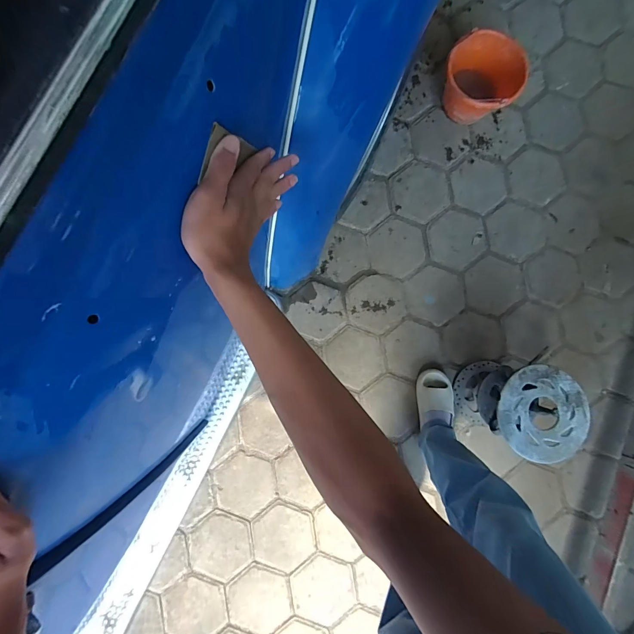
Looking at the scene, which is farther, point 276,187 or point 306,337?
point 306,337

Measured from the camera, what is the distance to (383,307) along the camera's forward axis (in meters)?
1.118

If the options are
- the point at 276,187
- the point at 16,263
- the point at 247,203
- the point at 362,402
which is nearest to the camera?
the point at 16,263

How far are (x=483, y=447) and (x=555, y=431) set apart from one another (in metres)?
0.272

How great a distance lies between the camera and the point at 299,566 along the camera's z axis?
1044 mm

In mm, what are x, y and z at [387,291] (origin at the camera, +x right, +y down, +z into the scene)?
(235, -86, 1119)

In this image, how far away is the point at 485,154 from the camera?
112.9 centimetres

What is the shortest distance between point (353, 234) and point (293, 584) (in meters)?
1.137

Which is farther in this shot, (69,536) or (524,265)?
(524,265)

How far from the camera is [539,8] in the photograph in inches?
44.26

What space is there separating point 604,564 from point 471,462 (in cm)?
51.1

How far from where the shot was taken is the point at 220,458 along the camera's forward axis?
1078 millimetres

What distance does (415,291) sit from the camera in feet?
3.677

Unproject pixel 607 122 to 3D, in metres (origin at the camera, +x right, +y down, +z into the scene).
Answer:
(0.962, -0.644, 1.110)

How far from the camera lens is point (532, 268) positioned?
111.8cm

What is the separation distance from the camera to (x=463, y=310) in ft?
3.640

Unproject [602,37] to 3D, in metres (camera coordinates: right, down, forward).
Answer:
(0.991, -0.970, 1.163)

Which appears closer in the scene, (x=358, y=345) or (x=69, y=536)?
(x=69, y=536)

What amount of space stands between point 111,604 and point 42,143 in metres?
1.094

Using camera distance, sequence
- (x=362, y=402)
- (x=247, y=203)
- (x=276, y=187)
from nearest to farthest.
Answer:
(x=247, y=203) → (x=276, y=187) → (x=362, y=402)

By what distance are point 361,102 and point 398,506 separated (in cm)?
54.1

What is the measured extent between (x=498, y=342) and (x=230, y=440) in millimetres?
936

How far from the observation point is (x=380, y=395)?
1.104 m
